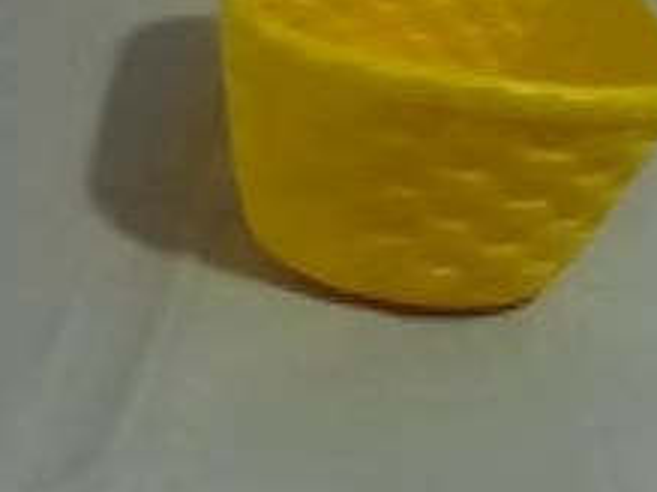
Operator: Estimate how far from the lens the point at <640, 130> is. Measure in centimeters. Answer in JSON.
Robot: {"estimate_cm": 43.2}
Operator: Estimate how far from the lens the point at <646, 262> is. Measure in centimeters. Answer in JSON.
Robot: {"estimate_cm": 54.3}
Operator: Estimate how far from the lens the point at <538, 160> is. Measure in centimeters. Answer in JSON.
Robot: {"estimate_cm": 42.6}
Operator: Estimate how far from the lens the point at <106, 199> is. Measure in centimeters. Answer in JSON.
Robot: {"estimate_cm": 50.3}
